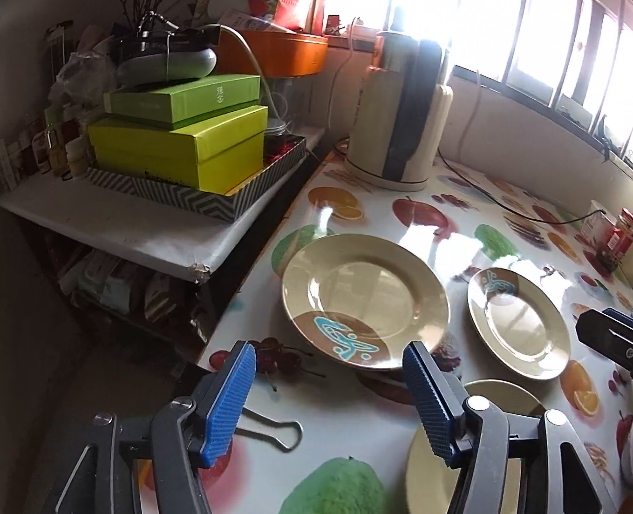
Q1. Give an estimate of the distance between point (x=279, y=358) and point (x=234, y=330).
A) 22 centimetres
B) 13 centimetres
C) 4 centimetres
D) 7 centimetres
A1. C

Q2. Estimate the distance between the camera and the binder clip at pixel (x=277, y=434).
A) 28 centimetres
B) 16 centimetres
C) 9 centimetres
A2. B

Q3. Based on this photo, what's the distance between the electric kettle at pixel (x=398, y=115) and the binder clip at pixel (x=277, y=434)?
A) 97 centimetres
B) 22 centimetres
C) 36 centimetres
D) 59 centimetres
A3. C

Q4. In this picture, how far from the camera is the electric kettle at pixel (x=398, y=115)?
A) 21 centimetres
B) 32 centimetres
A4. B

